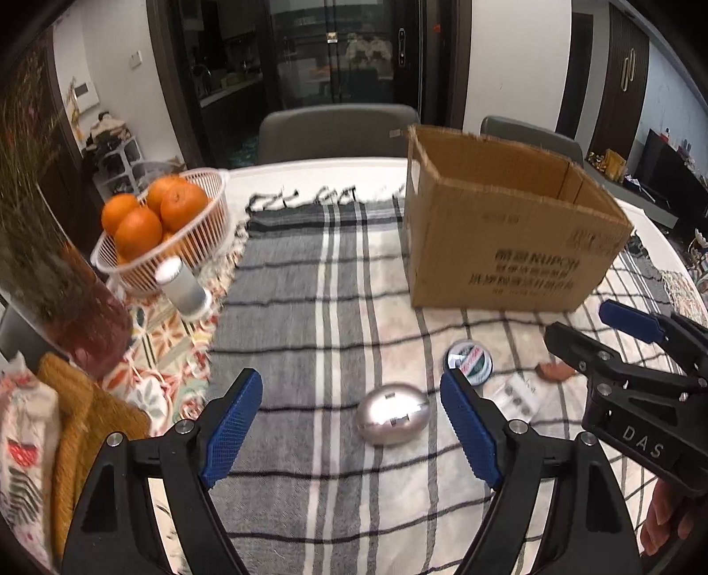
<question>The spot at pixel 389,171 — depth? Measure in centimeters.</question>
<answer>The camera is 49.2cm from the spot at pixel 389,171.</answer>
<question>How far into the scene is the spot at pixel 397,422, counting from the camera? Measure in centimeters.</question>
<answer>I'd say 19.5cm.</answer>
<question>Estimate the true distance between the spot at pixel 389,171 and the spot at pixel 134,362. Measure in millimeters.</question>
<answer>My estimate is 540mm.</answer>
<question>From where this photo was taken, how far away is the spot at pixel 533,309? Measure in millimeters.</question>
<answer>270mm, roughly.</answer>
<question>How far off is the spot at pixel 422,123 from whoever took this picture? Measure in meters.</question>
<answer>Looks like 1.242m.</answer>
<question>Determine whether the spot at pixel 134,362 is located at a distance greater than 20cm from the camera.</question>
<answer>Yes.</answer>
